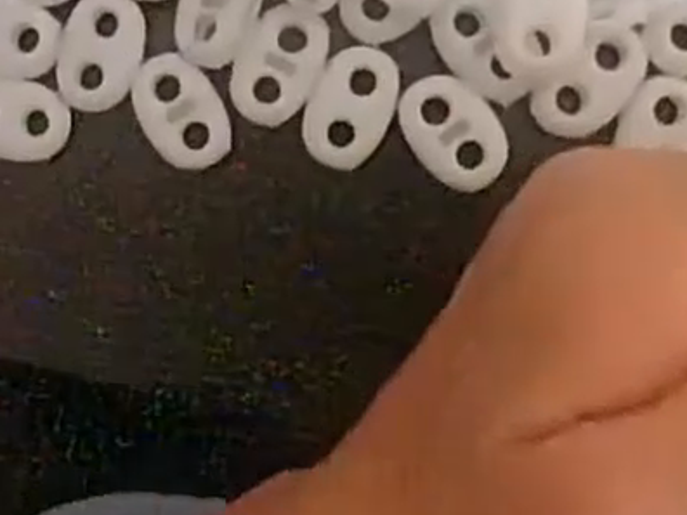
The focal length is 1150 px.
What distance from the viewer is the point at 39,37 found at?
8.30 inches

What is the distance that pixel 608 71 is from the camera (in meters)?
0.215

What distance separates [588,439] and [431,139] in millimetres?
82

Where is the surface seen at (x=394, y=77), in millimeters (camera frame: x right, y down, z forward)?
(9, -33, 215)

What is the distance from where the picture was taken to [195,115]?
0.211 m

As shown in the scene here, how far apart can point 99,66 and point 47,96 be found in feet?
0.037

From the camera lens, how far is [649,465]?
0.465ft

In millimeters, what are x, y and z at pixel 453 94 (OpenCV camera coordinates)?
(19, -30, 213)

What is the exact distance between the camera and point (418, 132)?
0.701ft

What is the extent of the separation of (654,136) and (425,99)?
0.041m

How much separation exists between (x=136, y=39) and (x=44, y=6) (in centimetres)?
1.8

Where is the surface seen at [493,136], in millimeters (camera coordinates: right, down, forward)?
(26, -22, 214)

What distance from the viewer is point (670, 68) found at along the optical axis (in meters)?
0.215

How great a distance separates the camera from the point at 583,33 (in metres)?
0.206

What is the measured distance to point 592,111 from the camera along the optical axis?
0.215m

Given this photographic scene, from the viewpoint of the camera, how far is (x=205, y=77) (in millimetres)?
211

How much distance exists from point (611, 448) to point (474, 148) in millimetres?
85
